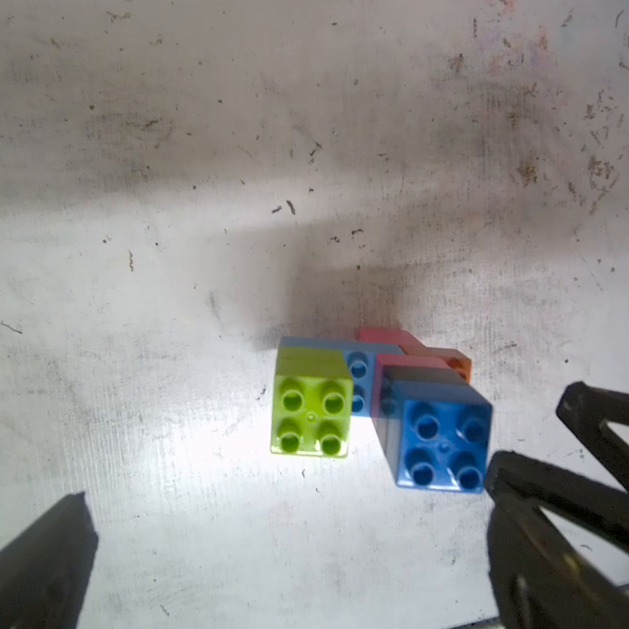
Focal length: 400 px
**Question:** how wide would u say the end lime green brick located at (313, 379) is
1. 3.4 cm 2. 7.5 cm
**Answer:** 1. 3.4 cm

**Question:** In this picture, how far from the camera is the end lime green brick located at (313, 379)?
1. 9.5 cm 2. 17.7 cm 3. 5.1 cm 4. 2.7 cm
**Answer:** 2. 17.7 cm

